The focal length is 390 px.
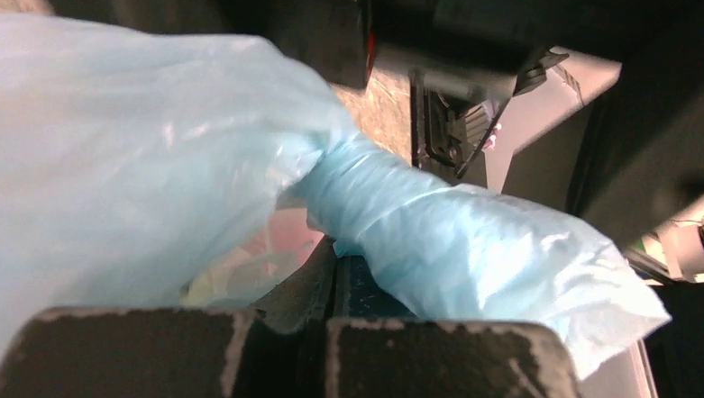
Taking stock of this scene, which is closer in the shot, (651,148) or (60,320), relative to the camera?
(60,320)

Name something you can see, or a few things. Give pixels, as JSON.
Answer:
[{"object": "tight rope", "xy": [372, 192]}]

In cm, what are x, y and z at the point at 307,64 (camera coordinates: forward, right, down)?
(12.2, -1.4, -4.2)

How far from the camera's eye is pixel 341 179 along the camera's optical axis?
8.3 cm

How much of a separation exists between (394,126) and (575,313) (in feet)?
1.224

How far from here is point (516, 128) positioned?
24.30 inches

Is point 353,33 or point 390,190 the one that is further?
point 353,33

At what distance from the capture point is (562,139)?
4.00 inches

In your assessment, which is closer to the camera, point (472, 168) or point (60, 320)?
point (60, 320)

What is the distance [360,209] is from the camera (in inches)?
3.11

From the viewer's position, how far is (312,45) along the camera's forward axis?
0.112 metres

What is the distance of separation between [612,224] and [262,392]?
0.080 metres

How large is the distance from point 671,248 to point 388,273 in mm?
1071

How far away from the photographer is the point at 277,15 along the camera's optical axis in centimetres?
10.2

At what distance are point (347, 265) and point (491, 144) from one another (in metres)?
0.488

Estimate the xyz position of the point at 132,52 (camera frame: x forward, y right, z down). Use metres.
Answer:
(0.072, -0.041, -0.027)

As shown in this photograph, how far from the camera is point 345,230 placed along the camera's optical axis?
0.081 m

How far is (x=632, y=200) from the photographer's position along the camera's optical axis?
0.078 metres
